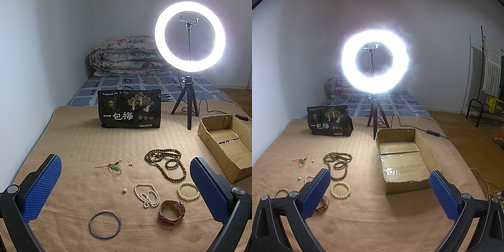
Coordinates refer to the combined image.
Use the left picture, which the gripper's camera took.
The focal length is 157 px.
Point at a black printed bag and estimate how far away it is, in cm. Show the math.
Position in the image: (130, 109)
Edges: (98, 108), (161, 108)
Span in the image = 161 - 98 = 63 px
Real span ~ 23.5 cm
Depth = focal length * real span / span in the image = 157 * 23.5 / 63 = 58.6 cm
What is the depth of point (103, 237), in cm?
24.6
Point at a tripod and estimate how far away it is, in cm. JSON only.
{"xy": [189, 35], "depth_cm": 47.6}
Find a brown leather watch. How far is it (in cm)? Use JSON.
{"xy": [171, 212], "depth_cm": 28.9}
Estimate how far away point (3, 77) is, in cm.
37.1
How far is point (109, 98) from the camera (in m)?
0.579
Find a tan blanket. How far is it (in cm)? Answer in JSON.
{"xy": [78, 145], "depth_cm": 52.3}
